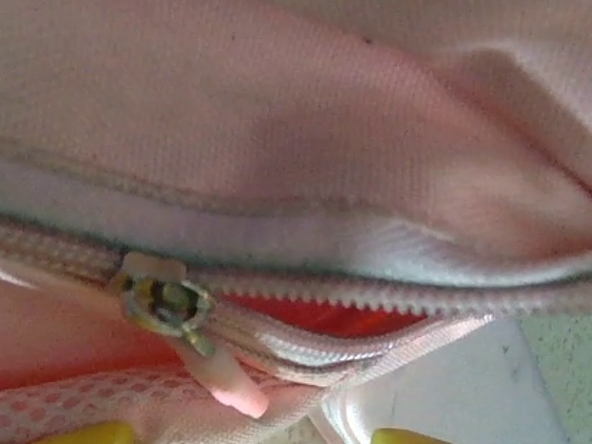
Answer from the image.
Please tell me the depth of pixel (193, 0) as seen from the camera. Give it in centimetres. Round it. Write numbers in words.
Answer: Seven centimetres
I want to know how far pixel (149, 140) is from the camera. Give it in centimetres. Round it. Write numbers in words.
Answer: Seven centimetres
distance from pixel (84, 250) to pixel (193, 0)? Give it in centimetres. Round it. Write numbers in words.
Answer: Three centimetres
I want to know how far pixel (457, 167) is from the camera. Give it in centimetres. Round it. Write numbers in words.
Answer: Eight centimetres
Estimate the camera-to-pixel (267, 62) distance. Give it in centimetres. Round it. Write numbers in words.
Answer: Seven centimetres
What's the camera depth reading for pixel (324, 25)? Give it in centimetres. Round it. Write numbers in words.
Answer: Seven centimetres
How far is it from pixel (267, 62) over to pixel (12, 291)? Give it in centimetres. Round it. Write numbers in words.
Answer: Six centimetres
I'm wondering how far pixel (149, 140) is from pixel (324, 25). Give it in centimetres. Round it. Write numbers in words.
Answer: Three centimetres
